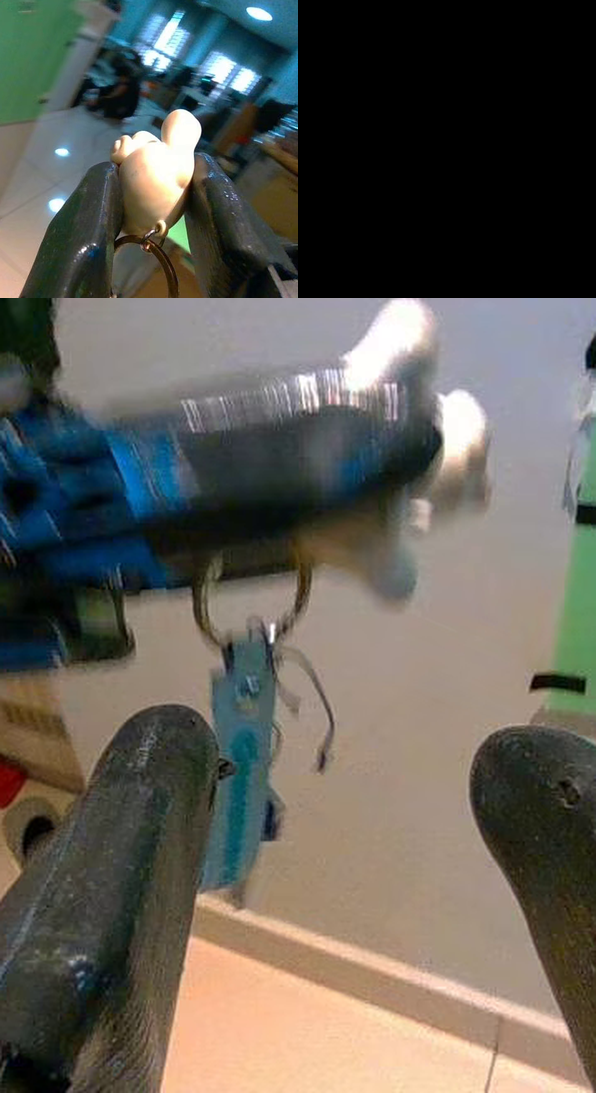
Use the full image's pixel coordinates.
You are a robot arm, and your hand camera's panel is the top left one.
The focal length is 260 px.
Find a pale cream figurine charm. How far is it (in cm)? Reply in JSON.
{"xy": [157, 170], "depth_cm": 8.2}
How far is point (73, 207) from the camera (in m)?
0.067
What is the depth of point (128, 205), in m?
0.084
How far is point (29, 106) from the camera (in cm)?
76.0
